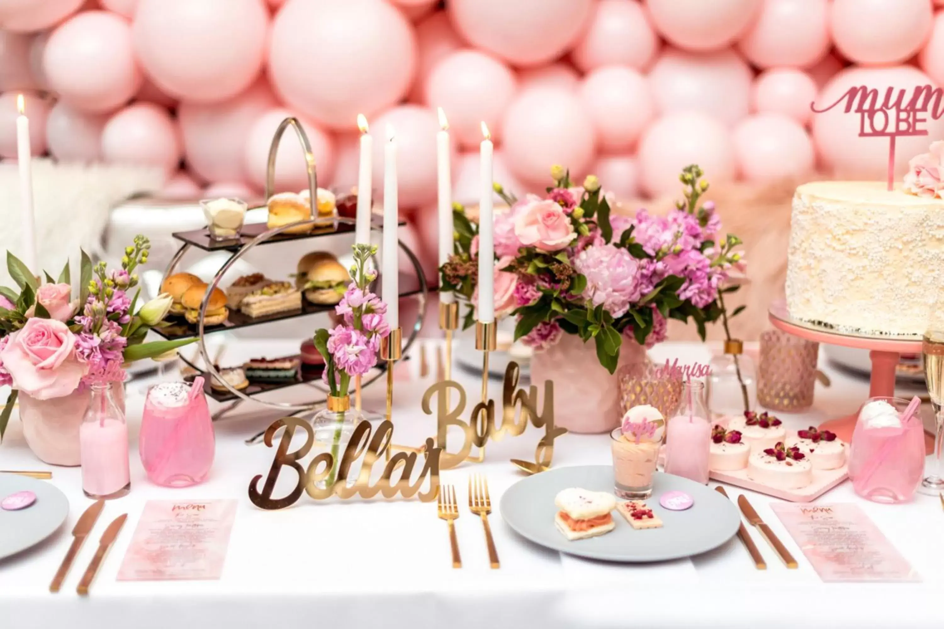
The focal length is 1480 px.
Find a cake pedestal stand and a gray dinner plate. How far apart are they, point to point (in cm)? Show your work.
Cake pedestal stand: pixel (863, 341), depth ≈ 179.8 cm
Gray dinner plate: pixel (623, 538), depth ≈ 156.4 cm
Difference in the image plane ≈ 37.7 cm
Depth difference = 179.8 - 156.4 = 23.4 cm
Total distance = √(difference in the image plane² + depth difference²) = √(37.7² + 23.4²) = 44.4 cm
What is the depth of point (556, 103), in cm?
244.7
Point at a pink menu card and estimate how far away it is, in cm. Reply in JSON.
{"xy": [844, 542], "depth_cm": 157.9}
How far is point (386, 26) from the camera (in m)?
2.401
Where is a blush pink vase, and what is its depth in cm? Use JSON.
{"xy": [583, 383], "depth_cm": 187.7}
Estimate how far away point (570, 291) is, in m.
1.794
